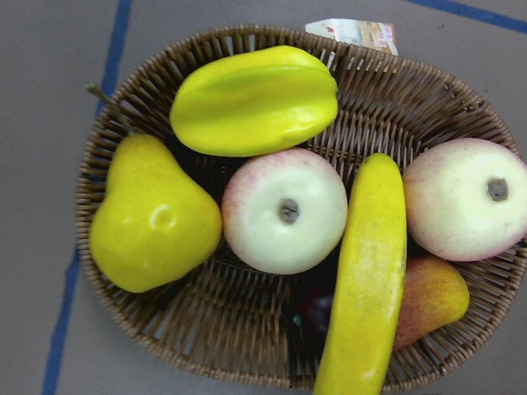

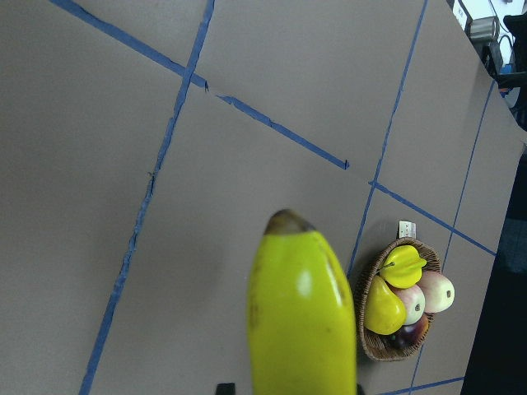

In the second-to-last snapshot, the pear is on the left.
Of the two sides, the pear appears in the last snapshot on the right.
